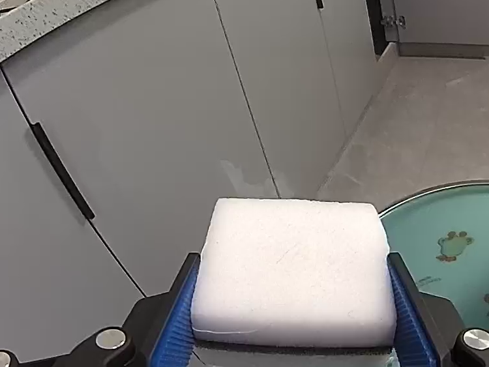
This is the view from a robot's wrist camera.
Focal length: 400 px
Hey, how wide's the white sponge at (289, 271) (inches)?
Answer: Roughly 2.1 inches.
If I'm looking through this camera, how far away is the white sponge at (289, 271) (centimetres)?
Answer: Roughly 10.9 centimetres.
